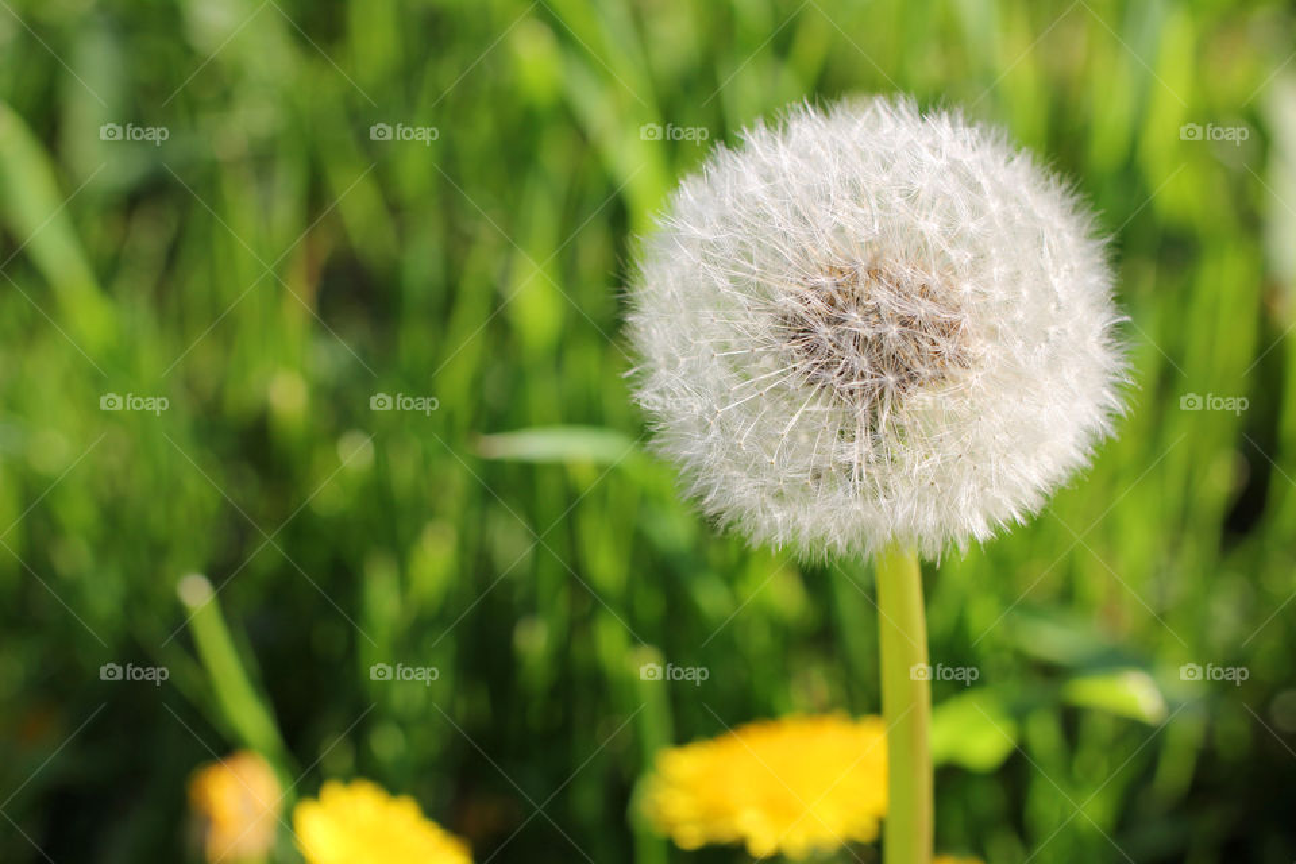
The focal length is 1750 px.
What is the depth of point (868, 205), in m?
0.163
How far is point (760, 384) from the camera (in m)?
0.162
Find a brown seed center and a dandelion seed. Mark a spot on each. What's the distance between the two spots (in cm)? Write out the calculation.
Brown seed center: pixel (874, 332), depth ≈ 15.7 cm
Dandelion seed: pixel (876, 330), depth ≈ 15.7 cm
Difference in the image plane ≈ 0.0 cm
Depth difference = 15.7 − 15.7 = 0.0 cm
Distance = √(difference in the image plane² + depth difference²) = √(0.0² + 0.0²) = 0.0 cm
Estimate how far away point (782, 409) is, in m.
0.161
